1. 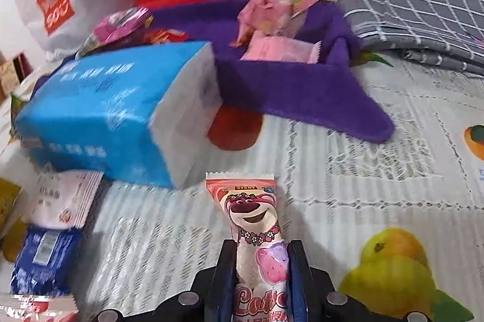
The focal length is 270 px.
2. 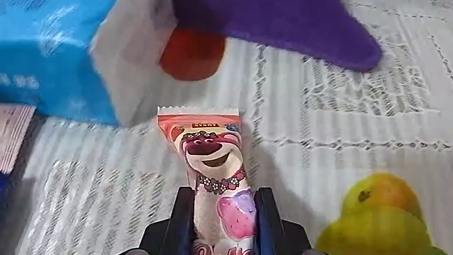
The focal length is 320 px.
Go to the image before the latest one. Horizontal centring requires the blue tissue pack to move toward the right.
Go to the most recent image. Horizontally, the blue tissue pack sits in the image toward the left.
